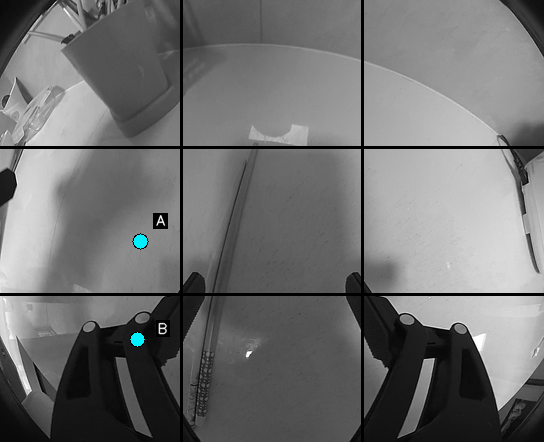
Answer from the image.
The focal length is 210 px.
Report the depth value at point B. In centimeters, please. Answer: 5.6
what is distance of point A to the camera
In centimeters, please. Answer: 14.3
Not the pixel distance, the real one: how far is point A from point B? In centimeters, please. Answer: 10.8
